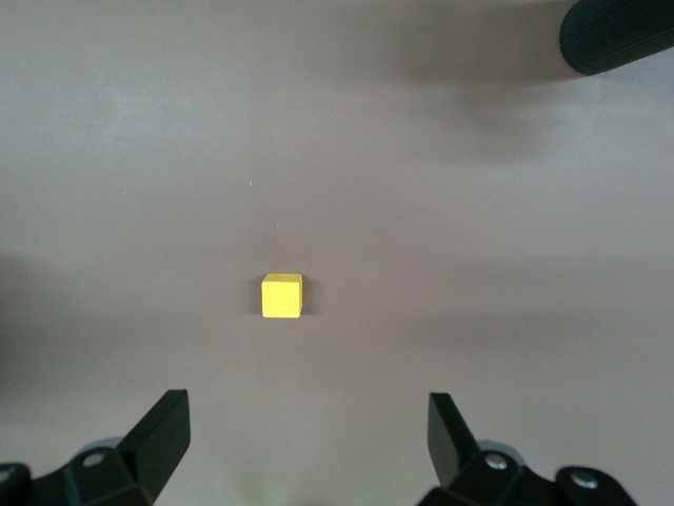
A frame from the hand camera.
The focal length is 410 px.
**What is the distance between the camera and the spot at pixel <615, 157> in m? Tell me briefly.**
Depth: 0.558 m.

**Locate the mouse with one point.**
I can't spot any mouse.

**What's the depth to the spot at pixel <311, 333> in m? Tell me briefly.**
Roughly 0.602 m.

